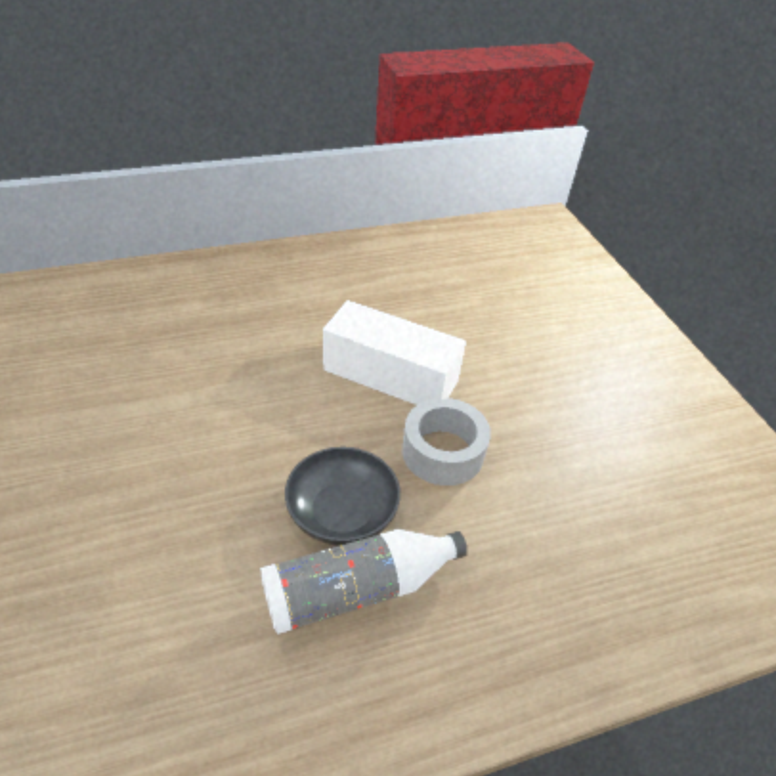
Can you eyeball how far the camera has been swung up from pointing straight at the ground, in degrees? Around 45°.
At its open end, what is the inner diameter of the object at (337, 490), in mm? Around 131 mm.
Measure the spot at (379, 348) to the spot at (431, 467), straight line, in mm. Around 184 mm.
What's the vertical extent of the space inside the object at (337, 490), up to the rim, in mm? Around 33 mm.
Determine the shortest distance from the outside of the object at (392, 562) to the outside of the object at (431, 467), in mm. Around 94 mm.
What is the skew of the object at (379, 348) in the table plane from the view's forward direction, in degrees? Around 69°.
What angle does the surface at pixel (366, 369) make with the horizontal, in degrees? Around 90°.
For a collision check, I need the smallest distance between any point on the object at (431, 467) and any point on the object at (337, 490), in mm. Around 38 mm.
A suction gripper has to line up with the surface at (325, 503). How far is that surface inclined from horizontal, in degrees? Around 0°.
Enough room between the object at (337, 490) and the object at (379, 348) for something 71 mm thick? Yes.
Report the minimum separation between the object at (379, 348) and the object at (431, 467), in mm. Around 16 mm.
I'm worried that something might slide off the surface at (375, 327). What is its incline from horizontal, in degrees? Around 0°.
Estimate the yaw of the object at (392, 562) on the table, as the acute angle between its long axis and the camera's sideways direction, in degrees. Around 20°.
